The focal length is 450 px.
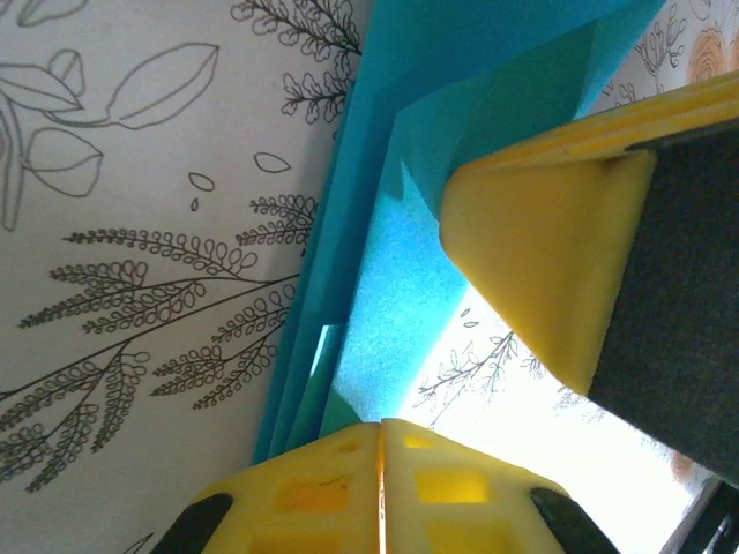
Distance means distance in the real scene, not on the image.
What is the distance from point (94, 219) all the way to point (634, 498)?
0.853 feet

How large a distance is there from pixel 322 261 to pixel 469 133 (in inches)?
1.58

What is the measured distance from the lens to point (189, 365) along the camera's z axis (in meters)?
0.080

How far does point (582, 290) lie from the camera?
0.060 meters

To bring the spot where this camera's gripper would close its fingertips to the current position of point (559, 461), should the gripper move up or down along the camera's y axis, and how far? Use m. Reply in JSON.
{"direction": "down", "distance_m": 0.035}

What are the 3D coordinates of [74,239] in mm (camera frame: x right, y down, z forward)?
(-44, -6, 66)

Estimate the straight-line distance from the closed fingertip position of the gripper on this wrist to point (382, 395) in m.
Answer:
0.014

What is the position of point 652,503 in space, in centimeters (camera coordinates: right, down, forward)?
(15.1, 12.2, 24.0)

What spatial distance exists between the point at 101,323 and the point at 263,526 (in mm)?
40

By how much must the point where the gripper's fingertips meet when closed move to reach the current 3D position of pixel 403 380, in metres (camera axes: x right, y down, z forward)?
(0.006, -0.009, 0.016)

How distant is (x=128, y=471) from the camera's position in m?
0.076

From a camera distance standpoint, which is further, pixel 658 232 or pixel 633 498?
pixel 633 498

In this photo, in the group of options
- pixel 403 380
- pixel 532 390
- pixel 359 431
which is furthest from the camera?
pixel 532 390

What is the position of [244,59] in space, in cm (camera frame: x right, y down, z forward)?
(-2.2, -3.7, 7.6)

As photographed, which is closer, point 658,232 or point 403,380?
point 658,232

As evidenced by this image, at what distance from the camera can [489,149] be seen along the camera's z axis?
3.77 inches

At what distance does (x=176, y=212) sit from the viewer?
7.4 centimetres

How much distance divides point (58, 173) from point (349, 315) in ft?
0.180

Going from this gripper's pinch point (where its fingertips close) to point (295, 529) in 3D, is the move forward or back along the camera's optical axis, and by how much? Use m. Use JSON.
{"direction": "back", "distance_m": 0.035}

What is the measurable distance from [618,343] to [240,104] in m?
0.070

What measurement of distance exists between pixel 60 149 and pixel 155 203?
14 millimetres

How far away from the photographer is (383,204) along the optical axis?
0.288 ft

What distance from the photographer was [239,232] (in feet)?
0.265

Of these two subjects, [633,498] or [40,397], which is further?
[633,498]

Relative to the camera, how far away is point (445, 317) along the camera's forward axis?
11.1 centimetres

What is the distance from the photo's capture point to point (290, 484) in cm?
7.1

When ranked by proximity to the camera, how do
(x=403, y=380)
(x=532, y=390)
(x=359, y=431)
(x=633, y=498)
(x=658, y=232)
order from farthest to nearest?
(x=633, y=498)
(x=532, y=390)
(x=403, y=380)
(x=359, y=431)
(x=658, y=232)
